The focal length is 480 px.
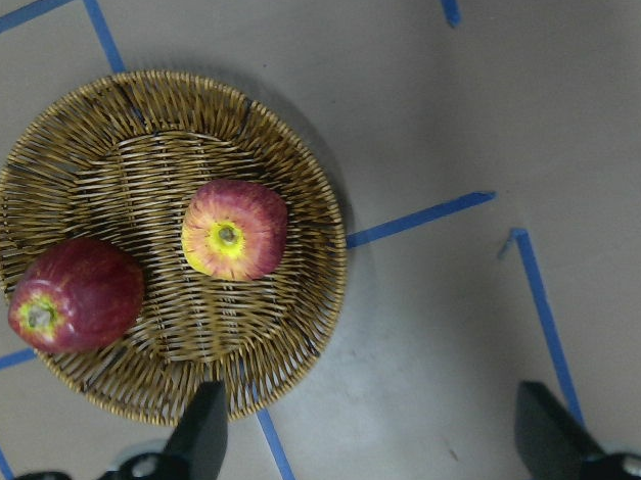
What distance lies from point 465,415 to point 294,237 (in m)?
0.20

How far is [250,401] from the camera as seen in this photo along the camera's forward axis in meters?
0.34

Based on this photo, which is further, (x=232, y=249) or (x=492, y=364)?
(x=492, y=364)

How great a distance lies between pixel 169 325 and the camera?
37.0 cm

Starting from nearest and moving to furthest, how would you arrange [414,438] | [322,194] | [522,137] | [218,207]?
[218,207]
[322,194]
[522,137]
[414,438]

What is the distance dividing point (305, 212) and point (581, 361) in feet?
0.79

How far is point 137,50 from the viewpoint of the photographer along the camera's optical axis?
0.34m

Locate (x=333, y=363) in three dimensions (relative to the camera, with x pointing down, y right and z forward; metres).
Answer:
(0.097, 0.010, 0.375)

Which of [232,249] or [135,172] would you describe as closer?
[232,249]

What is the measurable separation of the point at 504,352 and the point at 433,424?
3.15 inches

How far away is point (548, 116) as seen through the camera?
1.085ft

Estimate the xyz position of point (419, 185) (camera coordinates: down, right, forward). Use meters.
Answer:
(-0.040, 0.072, 0.346)

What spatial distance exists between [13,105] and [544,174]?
39.0 cm

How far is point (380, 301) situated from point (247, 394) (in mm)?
119

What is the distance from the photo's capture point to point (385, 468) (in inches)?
15.29

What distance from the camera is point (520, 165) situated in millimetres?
338

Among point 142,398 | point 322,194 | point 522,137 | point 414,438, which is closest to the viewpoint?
point 322,194

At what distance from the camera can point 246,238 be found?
289 millimetres

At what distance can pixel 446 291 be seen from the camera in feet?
1.18

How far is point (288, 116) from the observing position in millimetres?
343

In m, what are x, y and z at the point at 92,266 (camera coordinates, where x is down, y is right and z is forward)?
(0.016, -0.144, 0.304)

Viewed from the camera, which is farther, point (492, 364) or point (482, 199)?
point (492, 364)

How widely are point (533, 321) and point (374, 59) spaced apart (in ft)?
0.74
